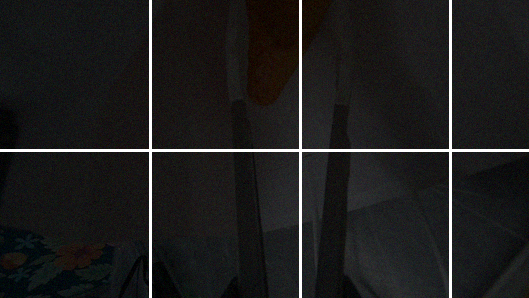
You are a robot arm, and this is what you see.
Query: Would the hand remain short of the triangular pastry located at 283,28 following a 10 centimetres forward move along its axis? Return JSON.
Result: {"value": true}
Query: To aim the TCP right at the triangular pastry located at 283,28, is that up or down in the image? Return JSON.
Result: {"value": "up"}
